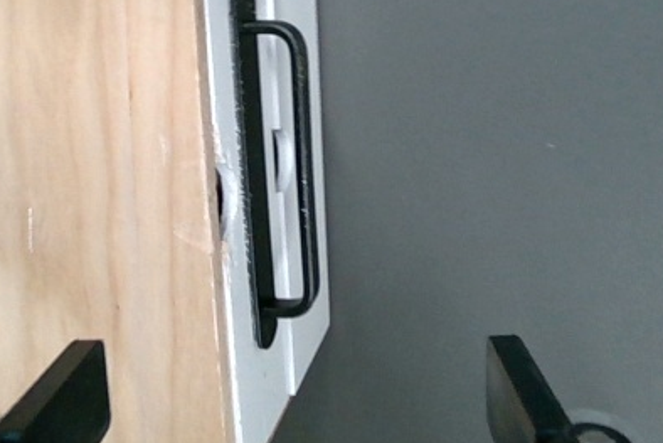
### What's the approach distance from the fingertips to the black handle near (x=307, y=169) (centimetres)? Use a full sentence.
Along the gripper's pointing direction, the black handle near (x=307, y=169) lies ahead of the fingertips by 20.2 centimetres.

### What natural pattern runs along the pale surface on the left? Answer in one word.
Woodgrain

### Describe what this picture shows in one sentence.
A black handle is mounted on the white edge of a pale wooden panel, with a plain grey surface to the right and two dark gripper fingers at the bottom.

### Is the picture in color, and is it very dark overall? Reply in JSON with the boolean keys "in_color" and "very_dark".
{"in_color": true, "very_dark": false}

